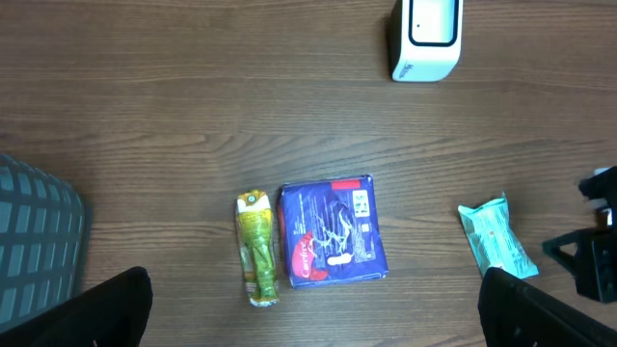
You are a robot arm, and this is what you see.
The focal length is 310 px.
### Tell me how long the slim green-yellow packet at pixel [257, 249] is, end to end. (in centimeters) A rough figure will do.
approximately 14 cm

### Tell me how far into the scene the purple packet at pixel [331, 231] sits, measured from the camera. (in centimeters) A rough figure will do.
approximately 38 cm

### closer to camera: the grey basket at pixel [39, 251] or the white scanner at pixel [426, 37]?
the grey basket

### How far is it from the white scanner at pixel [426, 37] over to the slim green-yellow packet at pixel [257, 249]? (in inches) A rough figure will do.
approximately 14 in

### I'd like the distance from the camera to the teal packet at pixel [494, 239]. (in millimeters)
approximately 425 mm

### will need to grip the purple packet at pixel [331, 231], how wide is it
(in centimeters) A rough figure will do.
approximately 12 cm

